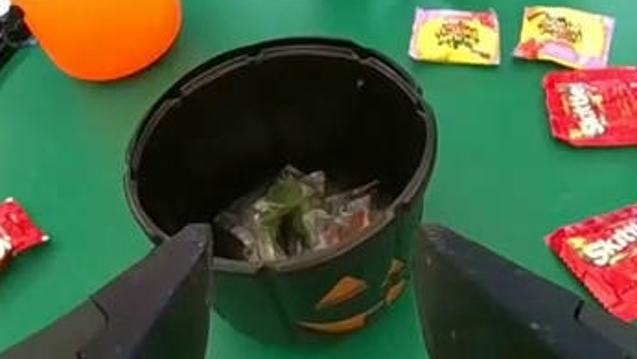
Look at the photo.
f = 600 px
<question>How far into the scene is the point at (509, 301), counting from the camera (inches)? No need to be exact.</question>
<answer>Maybe 3 inches.</answer>
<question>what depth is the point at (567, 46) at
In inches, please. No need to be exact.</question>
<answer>Maybe 21 inches.</answer>
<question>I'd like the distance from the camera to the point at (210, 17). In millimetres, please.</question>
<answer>Around 651 millimetres.</answer>
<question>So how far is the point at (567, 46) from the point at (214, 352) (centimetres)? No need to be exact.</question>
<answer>Approximately 39 centimetres.</answer>
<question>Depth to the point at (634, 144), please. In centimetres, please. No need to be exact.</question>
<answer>The depth is 46 centimetres.</answer>
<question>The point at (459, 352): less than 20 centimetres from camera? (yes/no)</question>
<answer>Yes.</answer>
